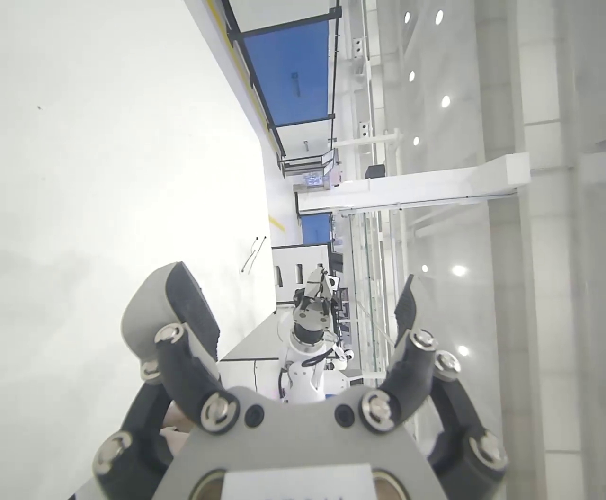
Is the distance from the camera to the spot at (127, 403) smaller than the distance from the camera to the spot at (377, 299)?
yes
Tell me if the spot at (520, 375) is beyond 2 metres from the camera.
yes
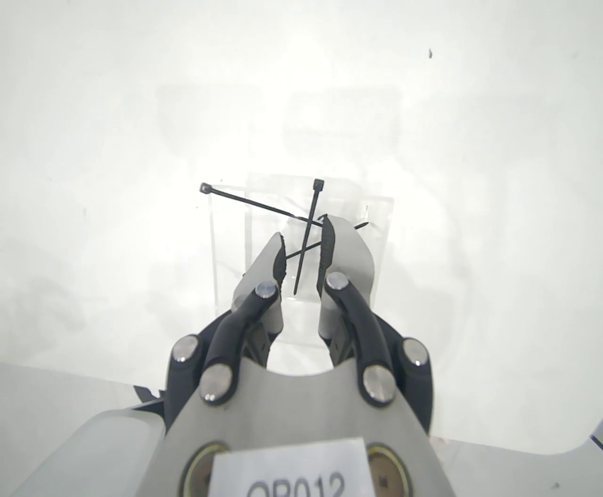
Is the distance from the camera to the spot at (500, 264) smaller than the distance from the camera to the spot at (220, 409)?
no
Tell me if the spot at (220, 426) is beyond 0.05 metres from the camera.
yes
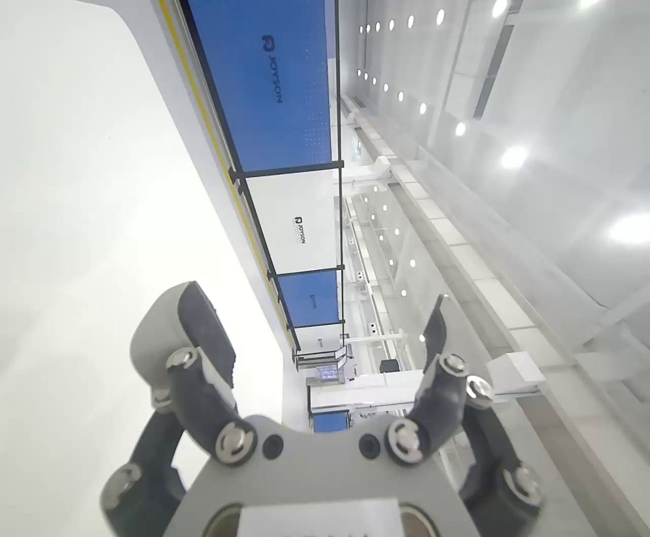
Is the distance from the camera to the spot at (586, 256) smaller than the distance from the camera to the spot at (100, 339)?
no
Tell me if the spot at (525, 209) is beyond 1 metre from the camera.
yes
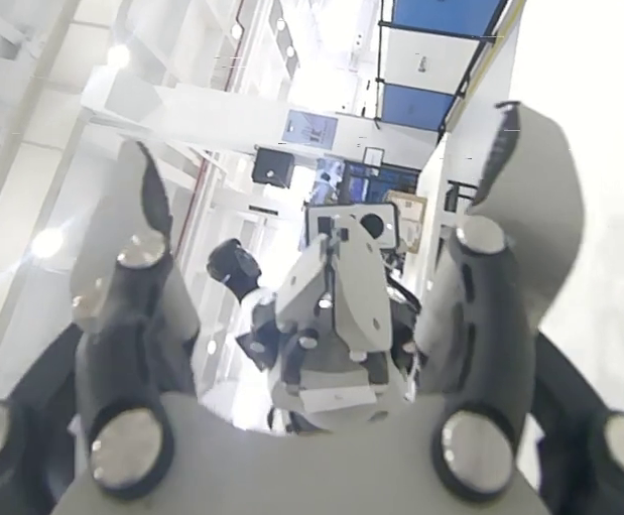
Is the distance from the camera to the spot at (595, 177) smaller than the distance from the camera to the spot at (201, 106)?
yes
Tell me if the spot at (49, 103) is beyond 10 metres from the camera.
no
